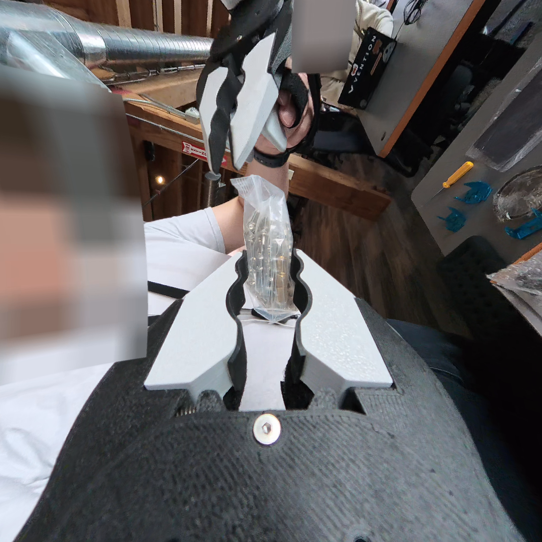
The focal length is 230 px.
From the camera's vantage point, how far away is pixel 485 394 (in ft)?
1.146

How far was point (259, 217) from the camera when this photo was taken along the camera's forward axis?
0.420 feet

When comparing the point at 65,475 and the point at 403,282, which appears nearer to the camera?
the point at 65,475

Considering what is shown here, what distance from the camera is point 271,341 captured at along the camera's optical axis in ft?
1.078

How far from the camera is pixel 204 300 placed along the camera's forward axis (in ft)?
0.305

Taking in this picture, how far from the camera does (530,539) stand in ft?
0.780

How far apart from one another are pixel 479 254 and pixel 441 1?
1.087m

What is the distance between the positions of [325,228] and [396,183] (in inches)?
87.18

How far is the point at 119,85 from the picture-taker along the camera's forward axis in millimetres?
2284

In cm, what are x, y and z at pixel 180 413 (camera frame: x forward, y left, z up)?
(5.9, 2.4, -3.7)

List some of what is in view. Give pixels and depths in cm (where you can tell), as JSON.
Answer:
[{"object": "black box", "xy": [369, 67], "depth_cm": 122.8}, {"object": "red-and-white sign", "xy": [199, 152]}]

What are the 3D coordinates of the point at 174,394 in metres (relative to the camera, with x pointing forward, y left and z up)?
(0.061, 0.026, -0.033)

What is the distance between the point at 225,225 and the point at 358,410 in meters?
0.476

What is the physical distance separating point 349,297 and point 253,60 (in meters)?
0.184

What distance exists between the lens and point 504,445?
0.958 ft

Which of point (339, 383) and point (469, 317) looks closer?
point (339, 383)

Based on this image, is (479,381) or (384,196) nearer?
(479,381)

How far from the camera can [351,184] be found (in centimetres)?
227.2
